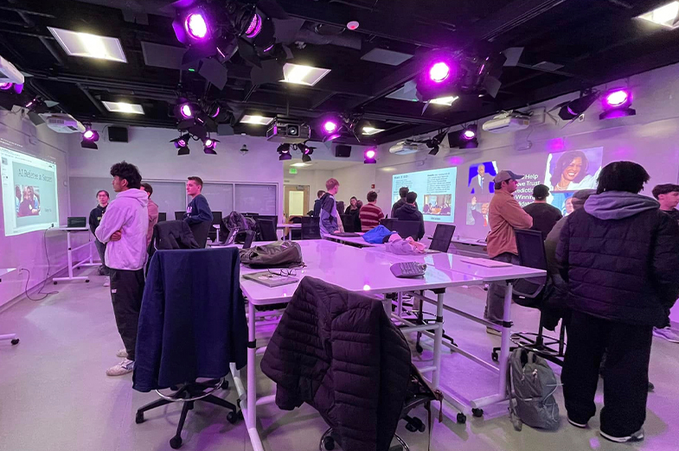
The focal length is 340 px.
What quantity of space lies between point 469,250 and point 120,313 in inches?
227

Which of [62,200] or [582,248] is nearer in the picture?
[582,248]

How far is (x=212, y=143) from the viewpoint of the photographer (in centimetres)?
726

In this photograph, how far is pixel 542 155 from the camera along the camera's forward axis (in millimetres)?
5141

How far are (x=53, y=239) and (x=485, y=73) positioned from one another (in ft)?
22.8

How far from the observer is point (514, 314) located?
429 centimetres

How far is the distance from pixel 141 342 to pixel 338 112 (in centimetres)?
495

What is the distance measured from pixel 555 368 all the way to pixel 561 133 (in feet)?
11.6

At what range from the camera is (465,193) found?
21.7 ft

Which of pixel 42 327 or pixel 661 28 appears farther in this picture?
pixel 42 327

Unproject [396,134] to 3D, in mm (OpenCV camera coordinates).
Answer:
(1425, -2278, 8383)

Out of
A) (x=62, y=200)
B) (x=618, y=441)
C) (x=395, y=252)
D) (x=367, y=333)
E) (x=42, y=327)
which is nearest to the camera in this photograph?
(x=367, y=333)

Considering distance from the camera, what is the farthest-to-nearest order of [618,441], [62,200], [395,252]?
[62,200]
[395,252]
[618,441]

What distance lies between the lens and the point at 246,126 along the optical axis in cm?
792

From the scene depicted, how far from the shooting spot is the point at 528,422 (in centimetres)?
213

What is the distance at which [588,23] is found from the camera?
321cm

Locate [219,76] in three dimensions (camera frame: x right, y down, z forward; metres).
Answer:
(-1.18, -1.46, 3.28)

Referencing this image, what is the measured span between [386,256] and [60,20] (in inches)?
141

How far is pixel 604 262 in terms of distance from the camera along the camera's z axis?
1.97 meters

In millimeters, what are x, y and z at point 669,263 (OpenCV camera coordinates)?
(1743, 199, 1771)

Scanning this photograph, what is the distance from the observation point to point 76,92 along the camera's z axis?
5699mm

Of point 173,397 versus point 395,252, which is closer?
point 173,397

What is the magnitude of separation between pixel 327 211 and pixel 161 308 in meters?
3.28
